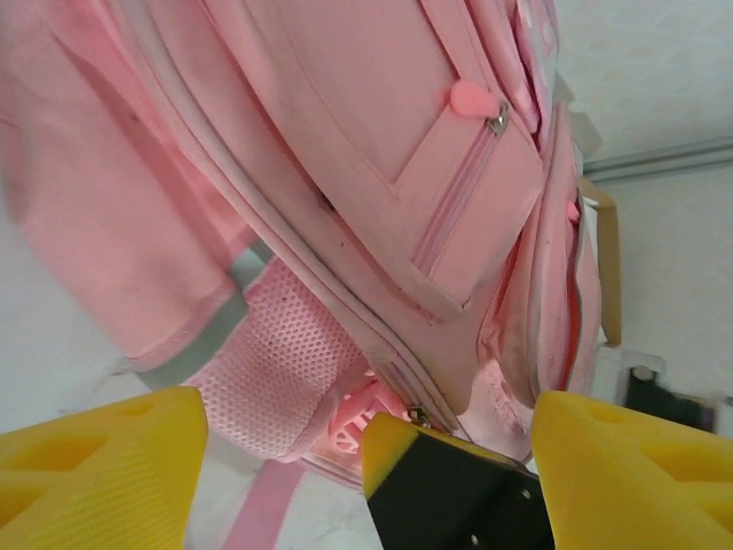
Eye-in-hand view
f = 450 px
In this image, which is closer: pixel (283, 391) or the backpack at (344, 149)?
backpack at (344, 149)
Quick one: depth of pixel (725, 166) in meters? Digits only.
0.660
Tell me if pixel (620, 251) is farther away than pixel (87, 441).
Yep
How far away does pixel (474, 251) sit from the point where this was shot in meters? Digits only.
0.189
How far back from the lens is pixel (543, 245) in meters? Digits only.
0.214
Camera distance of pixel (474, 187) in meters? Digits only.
0.191
